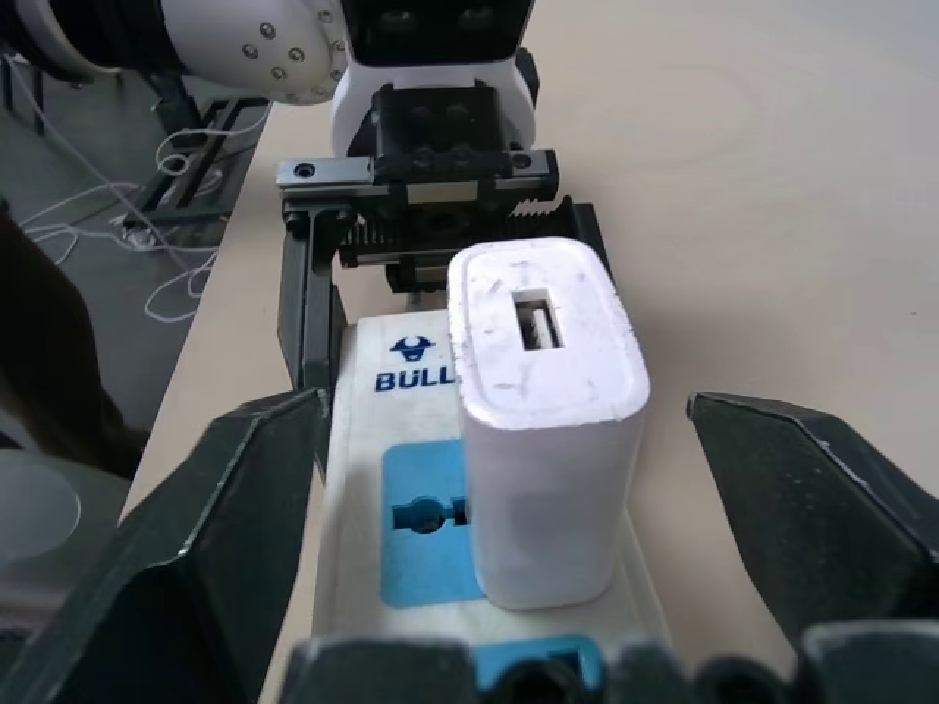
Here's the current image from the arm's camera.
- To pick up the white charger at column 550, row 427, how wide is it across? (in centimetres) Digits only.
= 2.6
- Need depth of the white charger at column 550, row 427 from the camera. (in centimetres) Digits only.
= 8.1
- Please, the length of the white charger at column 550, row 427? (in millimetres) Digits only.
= 64
